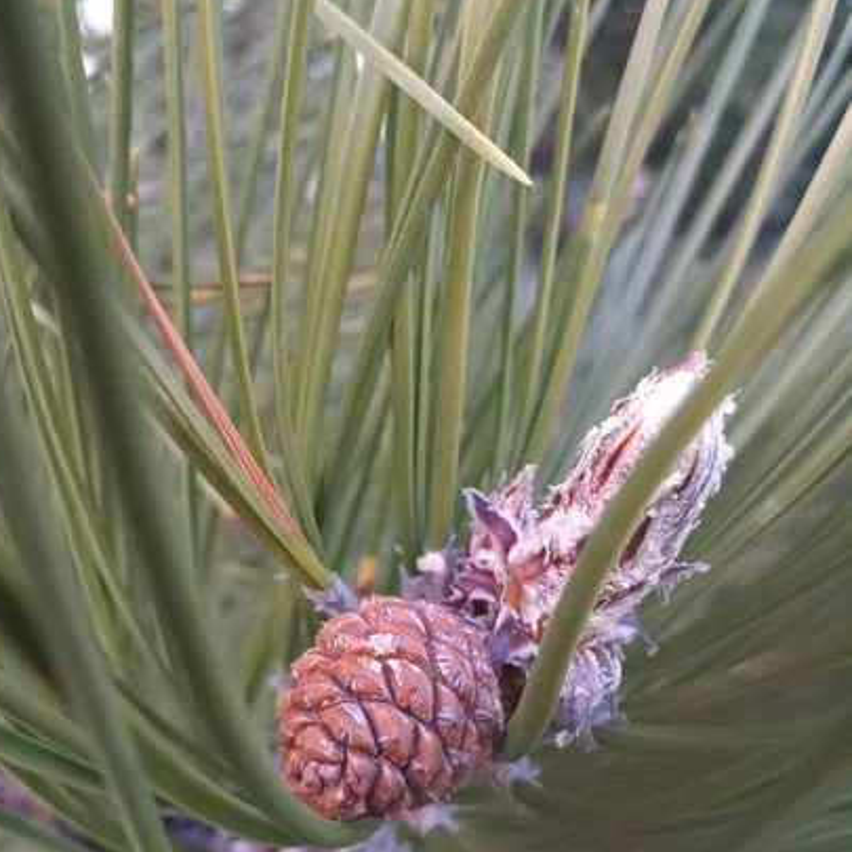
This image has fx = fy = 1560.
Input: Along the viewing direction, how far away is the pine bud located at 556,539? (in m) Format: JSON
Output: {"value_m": 0.095}
